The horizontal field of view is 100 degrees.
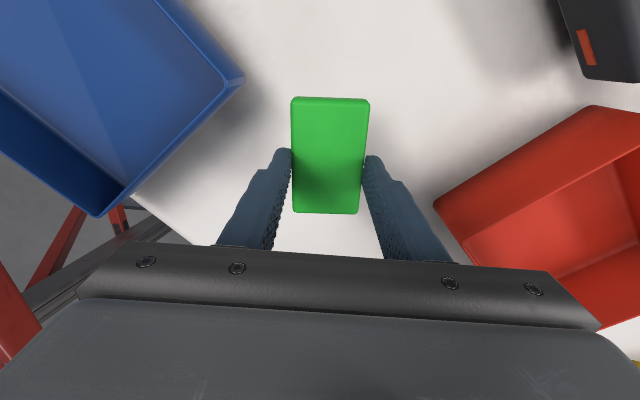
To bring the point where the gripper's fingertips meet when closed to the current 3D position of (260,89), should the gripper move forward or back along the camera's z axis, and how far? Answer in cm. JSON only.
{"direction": "forward", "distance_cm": 5.6}

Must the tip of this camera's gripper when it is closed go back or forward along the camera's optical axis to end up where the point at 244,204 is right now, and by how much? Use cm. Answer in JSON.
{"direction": "back", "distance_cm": 8.5}

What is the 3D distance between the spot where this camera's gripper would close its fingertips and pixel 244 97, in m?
0.126

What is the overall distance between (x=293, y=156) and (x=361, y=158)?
5.0cm

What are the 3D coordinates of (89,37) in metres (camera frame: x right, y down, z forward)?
(-0.206, -0.145, 0.239)

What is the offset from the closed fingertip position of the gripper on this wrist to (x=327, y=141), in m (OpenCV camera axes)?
(0.000, -0.016, -0.016)

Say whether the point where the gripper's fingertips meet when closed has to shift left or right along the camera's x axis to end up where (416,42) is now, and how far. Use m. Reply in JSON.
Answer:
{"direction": "right", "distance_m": 0.082}

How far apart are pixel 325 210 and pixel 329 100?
8.5cm

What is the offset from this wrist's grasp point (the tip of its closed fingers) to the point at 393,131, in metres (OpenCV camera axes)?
(0.071, -0.046, 0.074)

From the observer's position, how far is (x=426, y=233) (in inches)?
4.50

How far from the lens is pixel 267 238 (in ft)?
0.364

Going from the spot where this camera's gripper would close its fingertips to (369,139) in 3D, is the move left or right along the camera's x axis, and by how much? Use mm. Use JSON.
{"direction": "right", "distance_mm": 47}

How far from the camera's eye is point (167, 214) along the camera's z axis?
33.3 cm

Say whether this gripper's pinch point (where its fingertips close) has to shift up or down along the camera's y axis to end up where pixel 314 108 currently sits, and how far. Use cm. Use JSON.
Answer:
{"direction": "up", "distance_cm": 3.6}

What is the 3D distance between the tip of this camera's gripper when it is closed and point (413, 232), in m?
0.107

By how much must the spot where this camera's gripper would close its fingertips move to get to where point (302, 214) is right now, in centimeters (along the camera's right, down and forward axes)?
(-2.7, 4.4, 12.4)

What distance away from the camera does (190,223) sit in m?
0.339

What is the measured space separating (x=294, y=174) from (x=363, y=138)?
0.058 meters

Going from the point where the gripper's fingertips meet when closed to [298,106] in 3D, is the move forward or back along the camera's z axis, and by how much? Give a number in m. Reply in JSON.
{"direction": "back", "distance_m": 0.027}

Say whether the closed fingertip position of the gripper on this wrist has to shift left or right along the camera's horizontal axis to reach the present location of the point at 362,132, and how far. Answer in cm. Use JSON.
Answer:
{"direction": "right", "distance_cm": 2.4}
